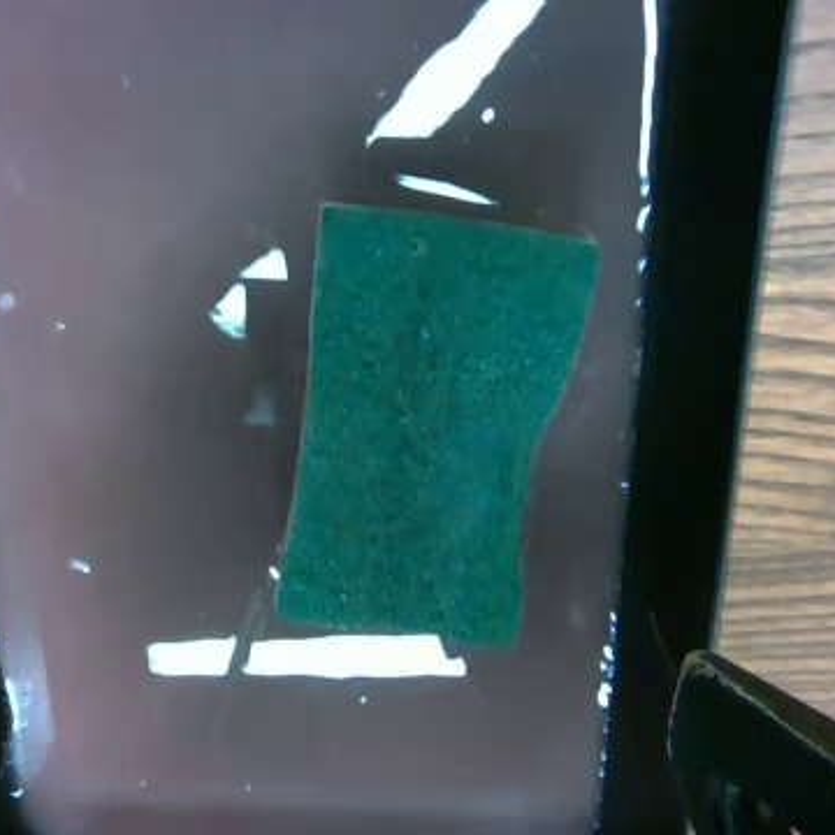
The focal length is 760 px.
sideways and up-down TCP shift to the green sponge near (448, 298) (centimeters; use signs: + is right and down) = [2.2, -3.0]
